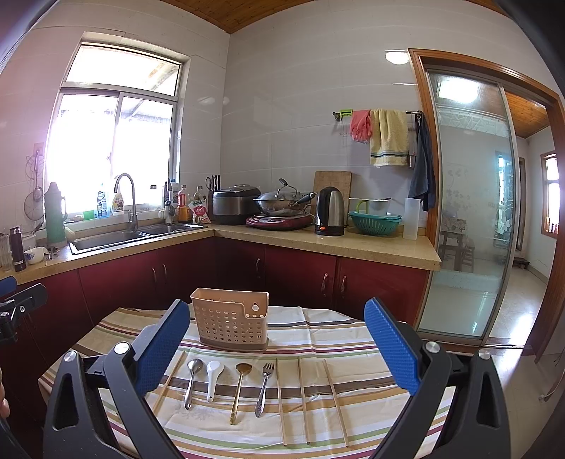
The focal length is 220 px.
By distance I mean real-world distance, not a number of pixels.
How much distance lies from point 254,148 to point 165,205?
848 millimetres

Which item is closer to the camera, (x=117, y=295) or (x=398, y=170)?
(x=117, y=295)

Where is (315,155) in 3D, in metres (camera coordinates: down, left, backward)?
(-0.595, -0.276, -1.397)

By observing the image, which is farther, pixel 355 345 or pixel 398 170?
pixel 398 170

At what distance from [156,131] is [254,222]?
47.18 inches

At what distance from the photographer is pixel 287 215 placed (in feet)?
3.989

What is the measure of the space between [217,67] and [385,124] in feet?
5.710

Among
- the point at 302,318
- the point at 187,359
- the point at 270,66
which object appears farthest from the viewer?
the point at 270,66

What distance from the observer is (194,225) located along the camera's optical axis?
1.328 m

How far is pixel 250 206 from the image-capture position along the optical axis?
1.364 metres

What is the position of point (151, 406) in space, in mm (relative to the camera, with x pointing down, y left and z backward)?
(330, 248, -282)

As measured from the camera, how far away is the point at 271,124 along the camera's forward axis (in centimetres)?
154.3

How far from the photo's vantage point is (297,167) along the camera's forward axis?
58.80 inches

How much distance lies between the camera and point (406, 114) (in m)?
0.956

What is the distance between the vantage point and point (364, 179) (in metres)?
1.242

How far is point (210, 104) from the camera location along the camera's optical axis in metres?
1.668

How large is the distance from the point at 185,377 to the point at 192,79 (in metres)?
2.110

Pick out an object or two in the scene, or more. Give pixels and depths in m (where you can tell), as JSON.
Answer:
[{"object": "steel spoon", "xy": [192, 382], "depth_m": 0.373}, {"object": "white ceramic spoon", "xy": [212, 377], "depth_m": 0.386}, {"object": "beige perforated utensil holder", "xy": [230, 328], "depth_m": 0.490}, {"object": "steel fork", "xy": [265, 388], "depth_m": 0.379}, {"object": "glass sliding door", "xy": [469, 211]}, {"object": "gold spoon", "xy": [240, 388], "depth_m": 0.377}]
